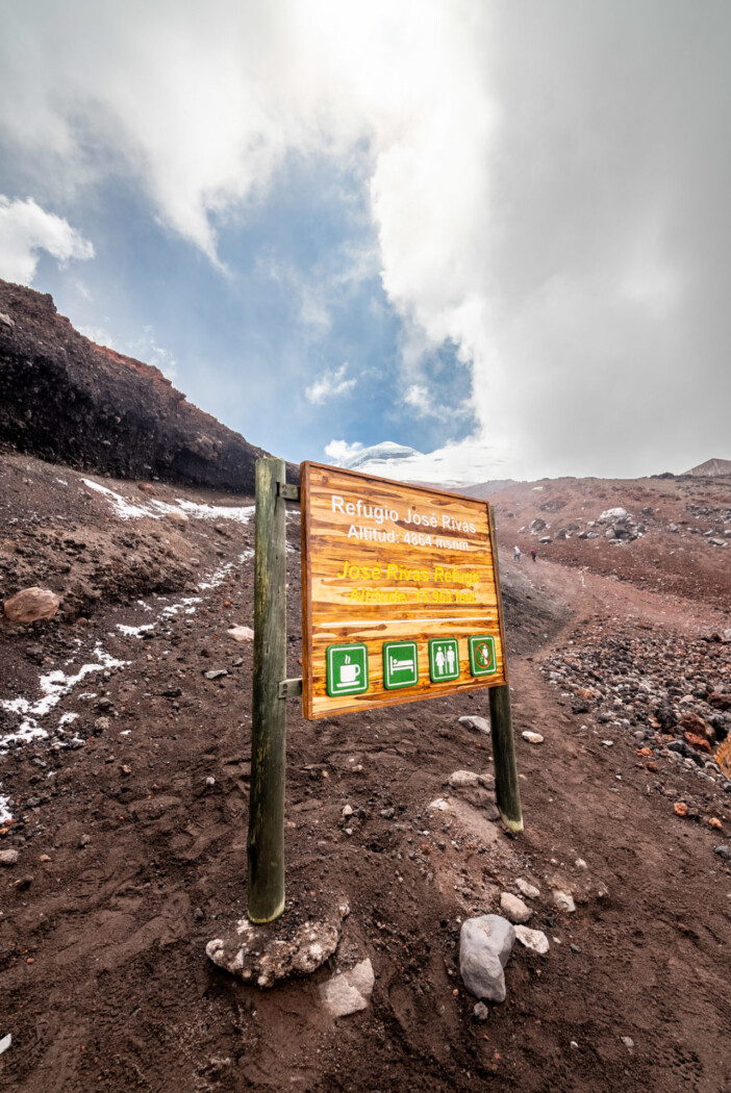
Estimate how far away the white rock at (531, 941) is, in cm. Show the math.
Opposite edges: (514, 930), (549, 946)
Actual span ≈ 29.4 cm
Apparent span = √((549 − 514)² + (946 − 930)²) = 38 px
Focal length ≈ 370 px
Depth = focal length × actual span / apparent span = 370 × 29.4 / 38 = 286.3 cm
